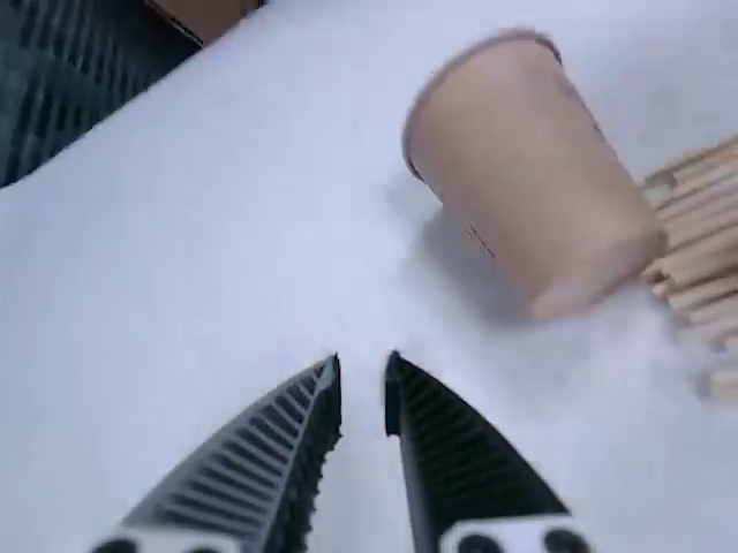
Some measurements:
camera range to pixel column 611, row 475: 18.1 centimeters
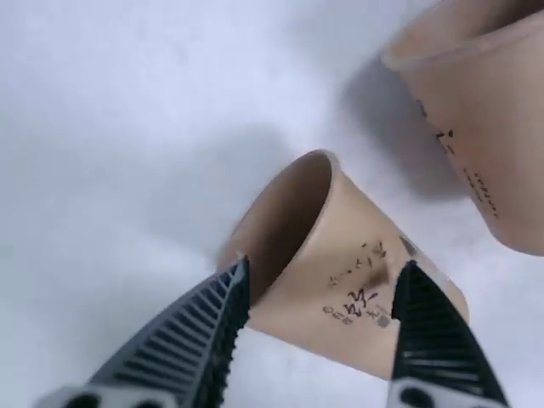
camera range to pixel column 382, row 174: 17.3 centimeters
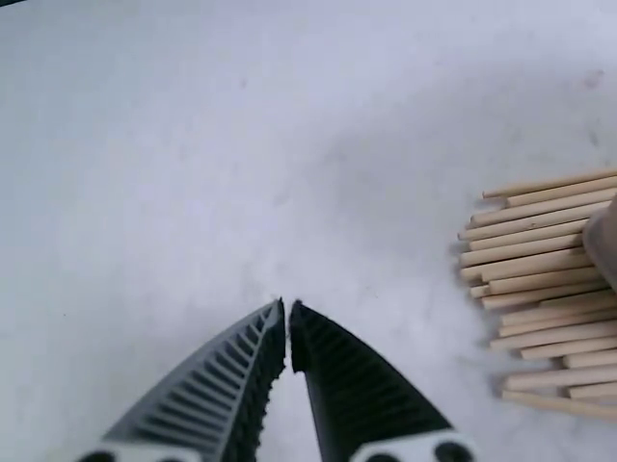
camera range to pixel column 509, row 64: 23.4 centimeters
